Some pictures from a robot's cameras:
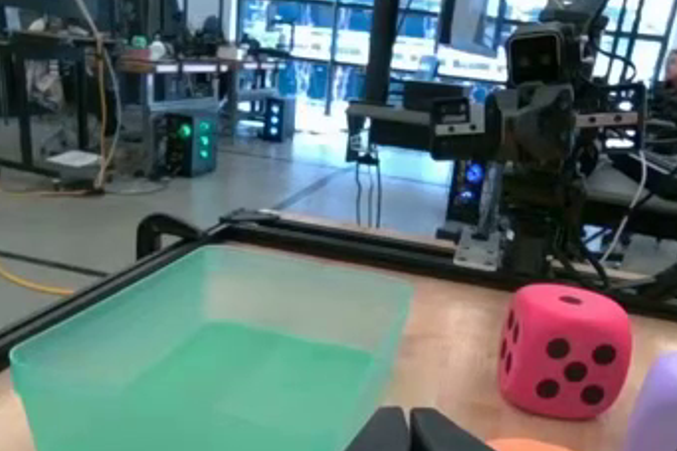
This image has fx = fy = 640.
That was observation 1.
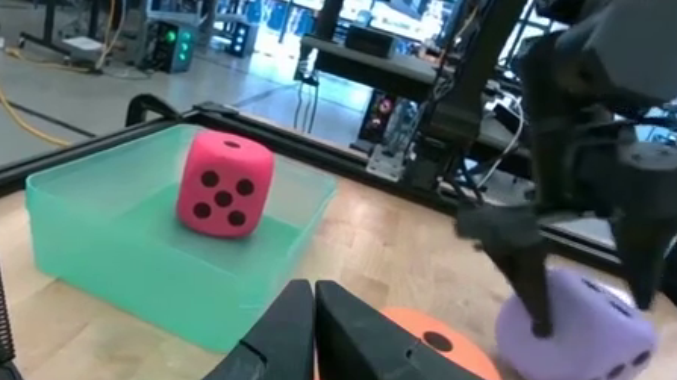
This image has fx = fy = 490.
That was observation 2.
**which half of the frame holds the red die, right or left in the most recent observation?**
left

